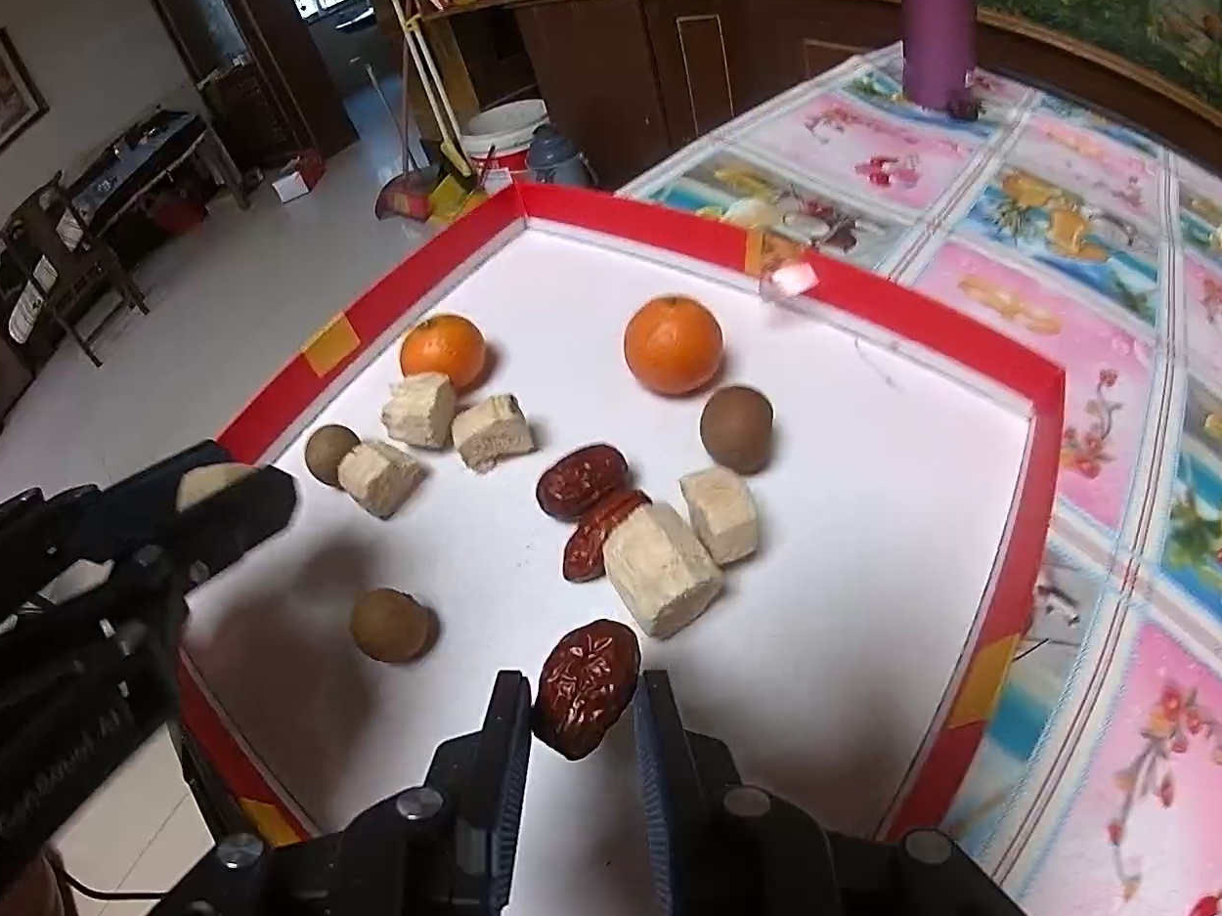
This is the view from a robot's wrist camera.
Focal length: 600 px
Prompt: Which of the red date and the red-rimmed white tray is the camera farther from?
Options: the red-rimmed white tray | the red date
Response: the red-rimmed white tray

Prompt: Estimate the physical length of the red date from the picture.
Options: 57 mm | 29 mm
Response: 29 mm

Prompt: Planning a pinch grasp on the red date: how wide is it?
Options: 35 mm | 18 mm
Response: 18 mm

